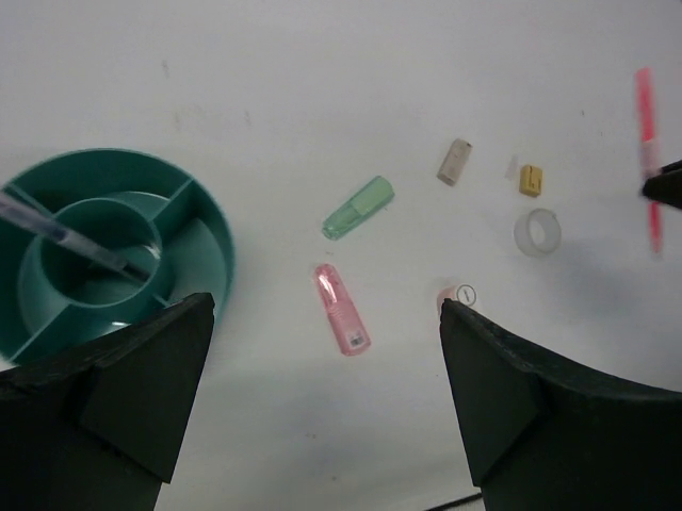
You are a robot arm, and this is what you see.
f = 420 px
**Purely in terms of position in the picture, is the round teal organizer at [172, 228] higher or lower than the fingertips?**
The round teal organizer at [172, 228] is higher in the picture.

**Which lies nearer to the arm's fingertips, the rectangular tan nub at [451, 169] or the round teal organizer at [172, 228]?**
That would be the round teal organizer.

